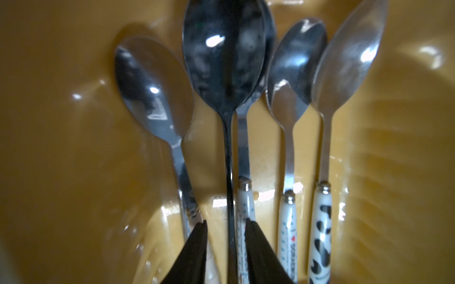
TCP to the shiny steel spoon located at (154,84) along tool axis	1.6 cm
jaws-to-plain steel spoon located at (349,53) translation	6.3 cm right, 8.7 cm up and 2.7 cm forward
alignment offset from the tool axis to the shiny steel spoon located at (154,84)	3.3 cm left and 7.5 cm up
